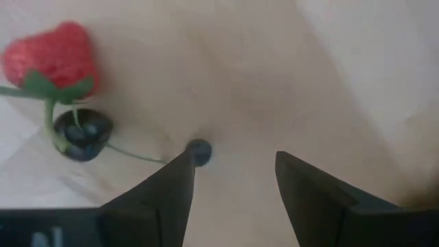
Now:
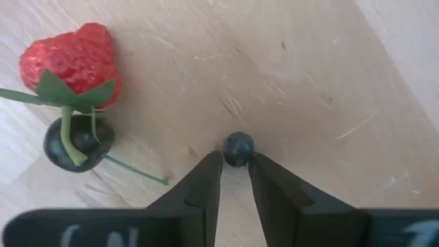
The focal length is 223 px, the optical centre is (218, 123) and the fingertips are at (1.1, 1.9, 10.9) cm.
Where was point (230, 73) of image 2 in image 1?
[196, 65]
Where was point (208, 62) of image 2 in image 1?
[176, 56]
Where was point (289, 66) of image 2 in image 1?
[245, 58]
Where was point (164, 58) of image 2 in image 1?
[136, 53]
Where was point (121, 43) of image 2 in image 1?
[98, 39]
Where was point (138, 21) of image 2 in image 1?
[111, 19]
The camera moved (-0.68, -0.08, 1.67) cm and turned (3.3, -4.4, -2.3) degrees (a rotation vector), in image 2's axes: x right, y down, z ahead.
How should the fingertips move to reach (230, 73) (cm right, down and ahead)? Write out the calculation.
Match in image 1: (196, 65)
Lens distortion: small
Without the rotation = (196, 65) rotated by (-3.3, 4.4, 2.3) degrees = (215, 78)
Disparity in x = 215 - 230 = -15 px
Pixels from centre = 215 - 218 = -3 px
Depth = (focal length * move right - pixels from centre * move ahead) / disparity = (223 * (-0.68) - (-3) * 1.67) / (-15) = (-151.64 - (-5.01)) / (-15) = -146.63 / (-15) = 9.8 cm
Right of the camera = (x - centre x) * depth / focal length = (230 - 218) * 9.8 / 223 = 0.5 cm
Down from the camera = (y - centre y) * depth / focal length = (73 - 123) * 9.8 / 223 = -2.2 cm
Offset = (right, down, depth) - fingertips = (0.5, -2.2, 9.8) - (1.1, 1.9, 10.9) = (-0.6, -4.1, -1.1) cm
Between the fingers? no
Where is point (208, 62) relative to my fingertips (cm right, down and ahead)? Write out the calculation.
Match in image 1: (176, 56)
Lens distortion: small
Without the rotation = (176, 56) rotated by (-3.3, 4.4, 2.3) degrees = (196, 69)
Disparity in x = 196 - 208 = -12 px
Pixels from centre = 196 - 218 = -22 px
Depth = (focal length * move right - pixels from centre * move ahead) / disparity = (223 * (-0.68) - (-22) * 1.67) / (-12) = (-151.64 - (-36.74)) / (-12) = -114.9 / (-12) = 9.6 cm
Right of the camera = (x - centre x) * depth / focal length = (208 - 218) * 9.6 / 223 = -0.4 cm
Down from the camera = (y - centre y) * depth / focal length = (62 - 123) * 9.6 / 223 = -2.6 cm
Offset = (right, down, depth) - fingertips = (-0.4, -2.6, 9.6) - (1.1, 1.9, 10.9) = (-1.5, -4.5, -1.3) cm
Between the fingers? no
